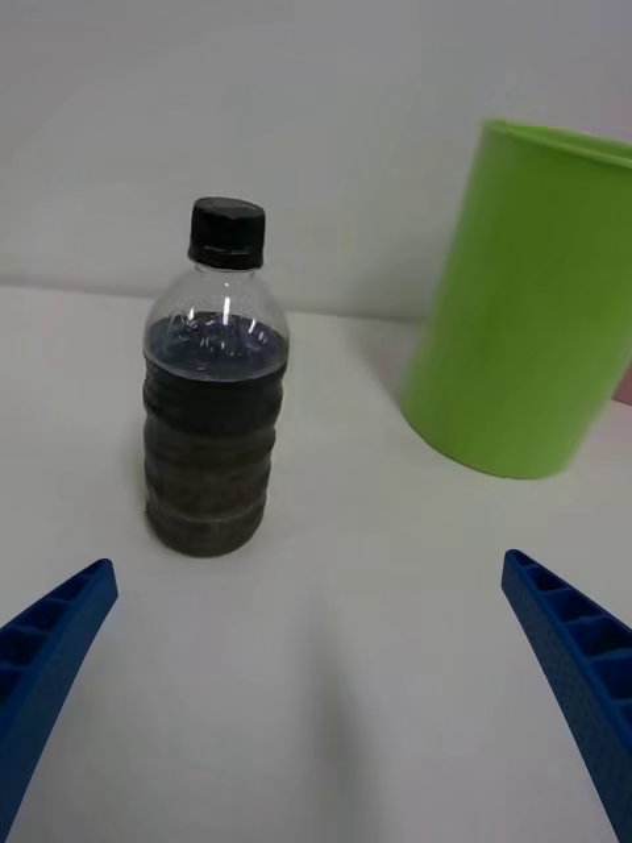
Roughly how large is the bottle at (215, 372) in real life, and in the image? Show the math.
Real size ≈ 18.7 cm
Edges: (215, 198), (215, 556)
Size in pixels = 556 - 198 = 358 px
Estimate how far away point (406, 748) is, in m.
0.223
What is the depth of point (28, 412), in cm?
37.0
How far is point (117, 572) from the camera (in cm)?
27.5
